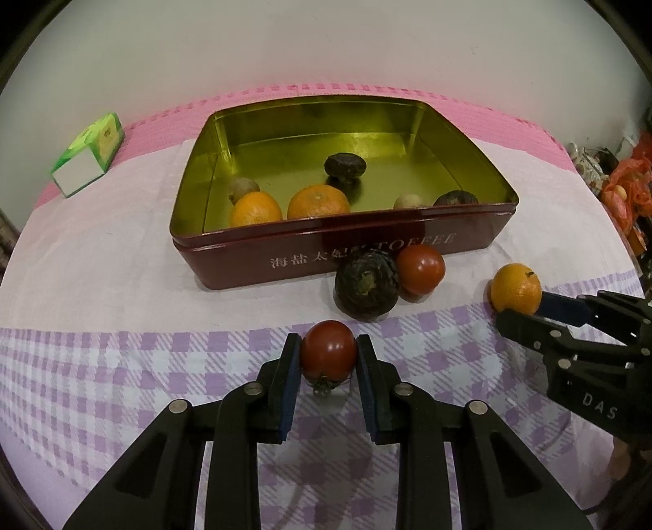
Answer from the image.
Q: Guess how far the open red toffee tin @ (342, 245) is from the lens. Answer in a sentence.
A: The distance between the lens and the open red toffee tin @ (342, 245) is 140 millimetres.
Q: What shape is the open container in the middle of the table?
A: It is a rectangle with rounded corners.
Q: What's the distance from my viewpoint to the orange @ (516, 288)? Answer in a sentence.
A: In camera coordinates, the orange @ (516, 288) has a depth of 129 millimetres.
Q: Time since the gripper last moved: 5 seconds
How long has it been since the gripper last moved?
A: 5 seconds
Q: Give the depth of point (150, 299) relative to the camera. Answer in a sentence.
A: From the lens, point (150, 299) is about 146 millimetres away.
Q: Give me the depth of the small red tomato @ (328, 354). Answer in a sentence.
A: The small red tomato @ (328, 354) sits 105 millimetres from the camera.
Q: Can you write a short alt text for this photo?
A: Two black robot grippers reach towards small fruits in and around an open tin on a cloth-covered table.
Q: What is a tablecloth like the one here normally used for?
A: It is used to cover and protect a table and make it look nice.
